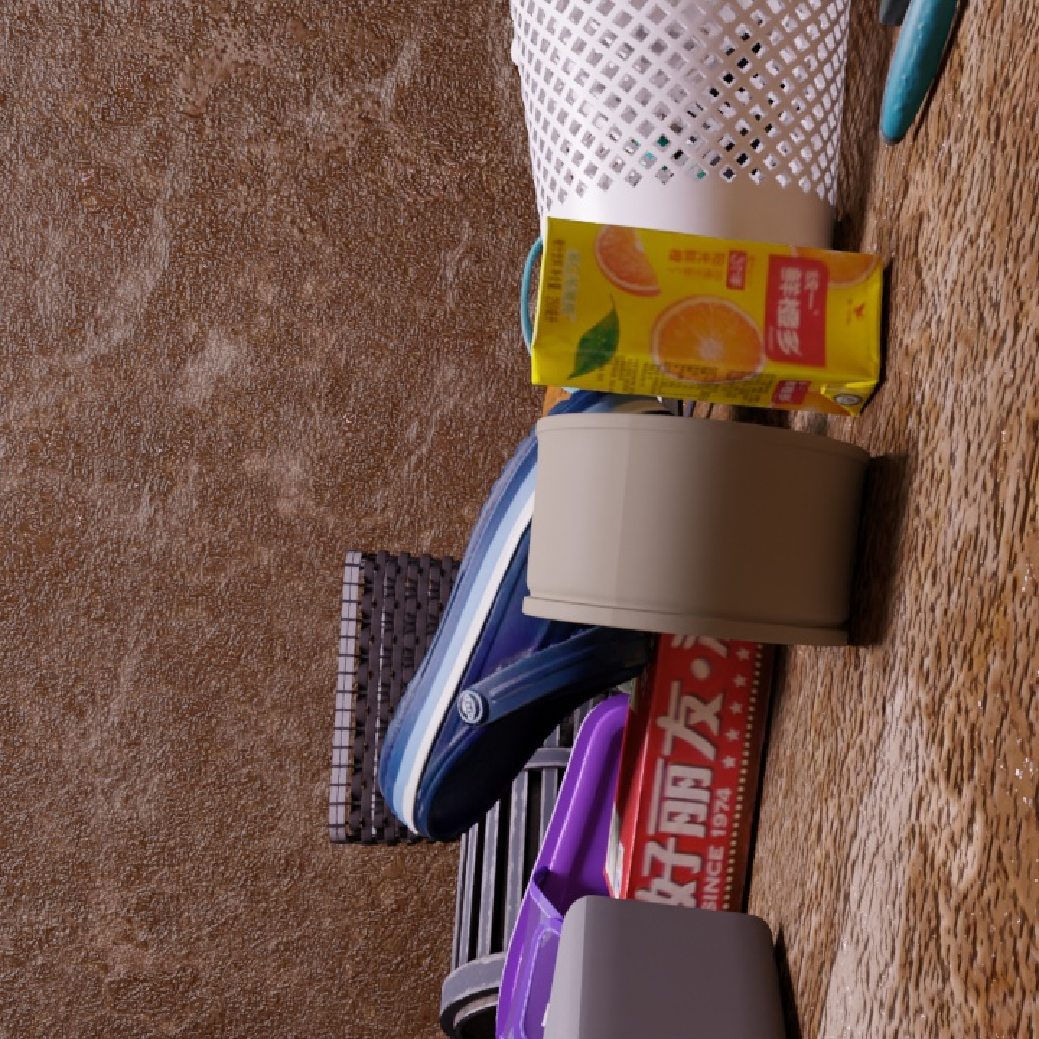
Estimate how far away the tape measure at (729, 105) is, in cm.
74.0
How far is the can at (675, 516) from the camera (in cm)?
50.5
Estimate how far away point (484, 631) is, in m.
0.585
